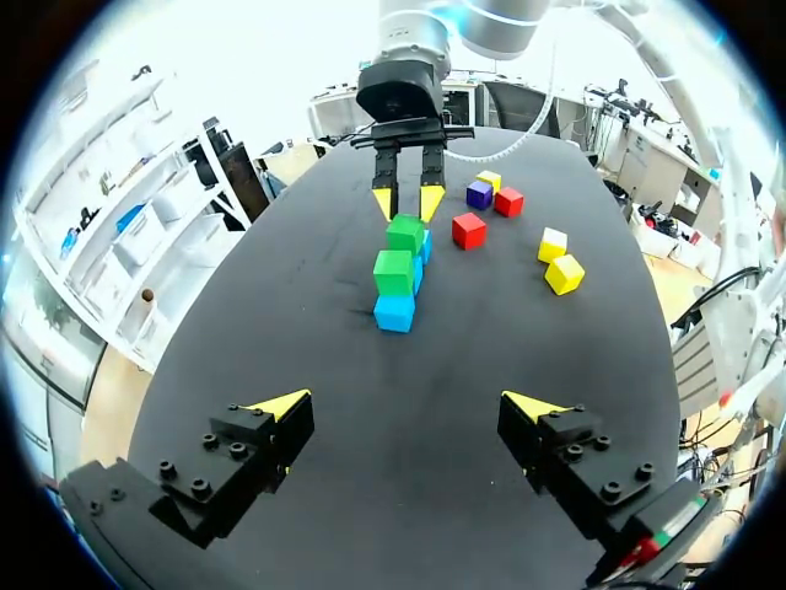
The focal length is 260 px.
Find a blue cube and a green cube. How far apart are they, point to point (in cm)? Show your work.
Blue cube: at (394, 312), depth ≈ 22.8 cm
Green cube: at (394, 269), depth ≈ 22.0 cm
Gap in the image plane ≈ 3.7 cm
Depth gap = 22.8 − 22.0 = 0.8 cm
Distance = √(gap in the image plane² + depth gap²) = √(3.7² + 0.8²) = 3.8 cm
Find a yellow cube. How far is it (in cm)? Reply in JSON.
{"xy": [566, 273], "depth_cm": 23.0}
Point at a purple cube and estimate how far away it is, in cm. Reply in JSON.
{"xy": [479, 191], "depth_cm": 33.4}
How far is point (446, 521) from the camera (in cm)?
14.1
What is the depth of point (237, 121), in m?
1.443
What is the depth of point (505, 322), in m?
0.241
